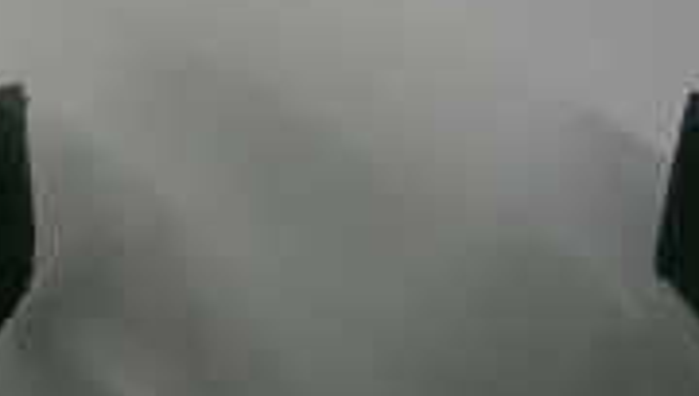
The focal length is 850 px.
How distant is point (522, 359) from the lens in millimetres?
125

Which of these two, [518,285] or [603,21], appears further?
[603,21]

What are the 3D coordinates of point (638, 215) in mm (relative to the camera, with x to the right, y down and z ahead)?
(44, 2, 136)

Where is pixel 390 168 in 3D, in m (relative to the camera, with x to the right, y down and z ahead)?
(0.006, -0.005, 0.134)

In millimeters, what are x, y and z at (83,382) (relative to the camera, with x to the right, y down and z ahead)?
(-37, 25, 116)

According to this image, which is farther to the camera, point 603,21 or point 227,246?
point 603,21

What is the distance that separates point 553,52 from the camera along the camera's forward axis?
146 millimetres

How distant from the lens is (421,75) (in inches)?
5.54

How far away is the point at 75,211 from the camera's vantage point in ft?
0.408

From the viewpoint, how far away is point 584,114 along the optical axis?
14.2cm

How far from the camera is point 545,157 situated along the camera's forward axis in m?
0.138

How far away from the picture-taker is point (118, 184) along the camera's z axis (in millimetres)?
127

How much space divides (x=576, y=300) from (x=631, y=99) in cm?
3.7

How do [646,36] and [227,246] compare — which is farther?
[646,36]

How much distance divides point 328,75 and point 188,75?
0.075ft

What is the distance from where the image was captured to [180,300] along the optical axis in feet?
0.400

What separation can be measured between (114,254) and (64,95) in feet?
0.093

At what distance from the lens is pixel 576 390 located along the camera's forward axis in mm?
125

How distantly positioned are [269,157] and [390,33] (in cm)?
3.1

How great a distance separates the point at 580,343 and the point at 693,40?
0.059 metres

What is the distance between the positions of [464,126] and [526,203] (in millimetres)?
16
